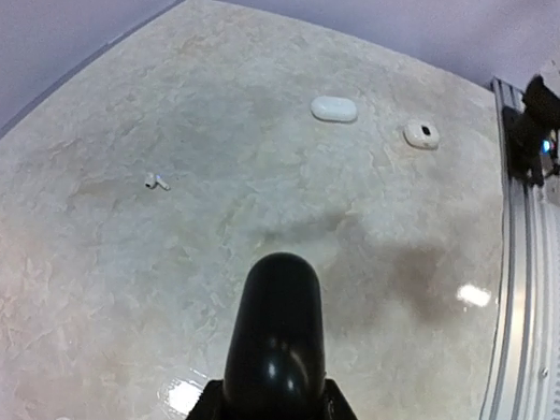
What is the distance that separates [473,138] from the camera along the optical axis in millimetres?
533

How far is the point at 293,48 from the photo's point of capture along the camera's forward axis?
24.43 inches

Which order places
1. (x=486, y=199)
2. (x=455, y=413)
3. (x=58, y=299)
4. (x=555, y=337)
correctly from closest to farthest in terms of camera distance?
(x=455, y=413)
(x=58, y=299)
(x=555, y=337)
(x=486, y=199)

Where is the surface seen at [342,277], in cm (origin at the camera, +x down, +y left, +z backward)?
(6.9, -6.4, -36.7)

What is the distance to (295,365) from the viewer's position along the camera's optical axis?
0.266ft

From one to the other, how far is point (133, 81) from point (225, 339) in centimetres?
42.5

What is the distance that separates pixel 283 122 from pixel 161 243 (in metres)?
0.238

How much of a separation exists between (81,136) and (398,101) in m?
0.487

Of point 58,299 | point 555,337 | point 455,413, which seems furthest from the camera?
point 555,337

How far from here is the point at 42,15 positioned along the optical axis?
0.439 metres

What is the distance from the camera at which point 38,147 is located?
1.396 ft

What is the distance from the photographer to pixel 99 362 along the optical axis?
11.30 inches

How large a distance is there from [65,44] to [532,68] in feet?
3.016

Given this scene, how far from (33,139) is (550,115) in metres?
0.765

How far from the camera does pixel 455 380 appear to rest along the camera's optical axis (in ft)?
1.016

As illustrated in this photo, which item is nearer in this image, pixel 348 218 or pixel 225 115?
pixel 348 218

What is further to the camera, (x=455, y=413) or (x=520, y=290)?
(x=520, y=290)

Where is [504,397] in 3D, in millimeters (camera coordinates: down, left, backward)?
(196, -236, -299)

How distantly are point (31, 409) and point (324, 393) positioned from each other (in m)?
0.319

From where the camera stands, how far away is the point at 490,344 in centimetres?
33.4

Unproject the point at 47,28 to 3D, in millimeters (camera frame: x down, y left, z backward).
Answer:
(-296, 376, -462)

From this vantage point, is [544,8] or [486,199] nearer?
[486,199]

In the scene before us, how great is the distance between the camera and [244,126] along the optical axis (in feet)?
1.588
